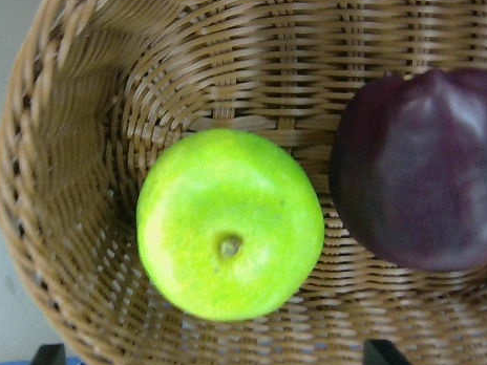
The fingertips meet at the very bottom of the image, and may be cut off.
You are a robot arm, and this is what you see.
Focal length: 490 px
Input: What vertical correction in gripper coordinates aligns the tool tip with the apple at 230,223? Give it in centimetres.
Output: up: 3.6cm
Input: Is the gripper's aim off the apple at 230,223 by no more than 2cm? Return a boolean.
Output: false
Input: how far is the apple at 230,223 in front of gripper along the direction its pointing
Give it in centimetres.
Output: 3.3cm
